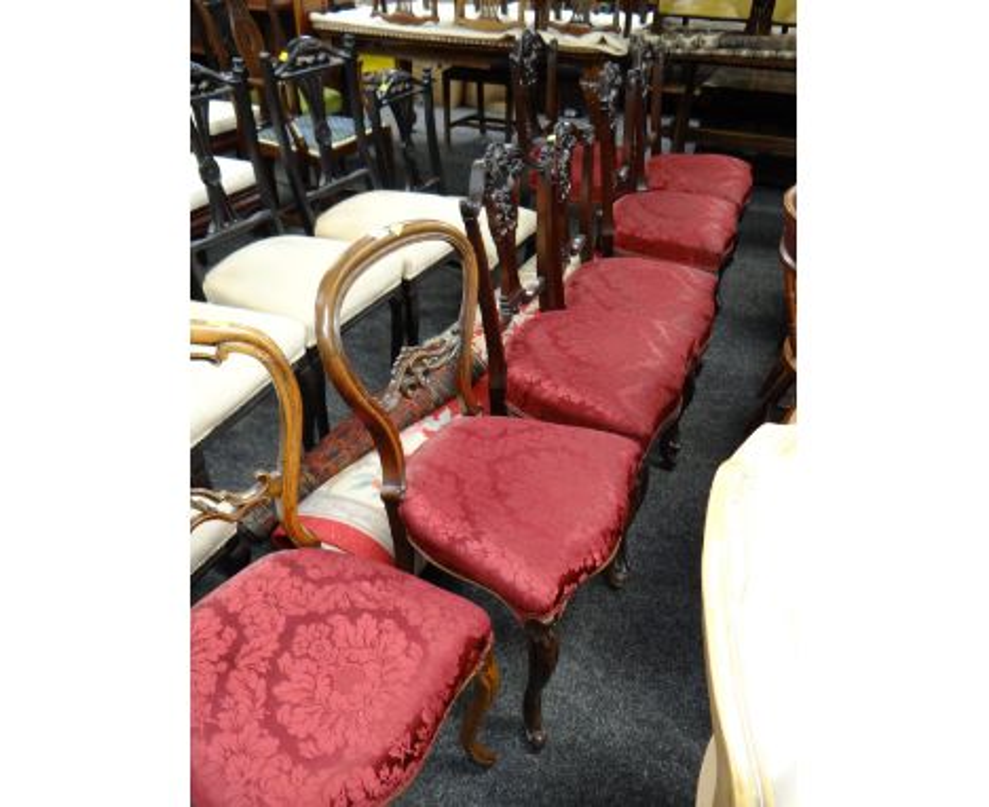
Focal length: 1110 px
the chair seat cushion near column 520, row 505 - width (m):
0.39
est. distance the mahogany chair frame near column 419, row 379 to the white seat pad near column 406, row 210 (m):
1.15
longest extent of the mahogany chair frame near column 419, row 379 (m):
0.92
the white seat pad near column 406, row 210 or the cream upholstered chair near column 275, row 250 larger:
cream upholstered chair
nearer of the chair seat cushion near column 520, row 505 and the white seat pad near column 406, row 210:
chair seat cushion
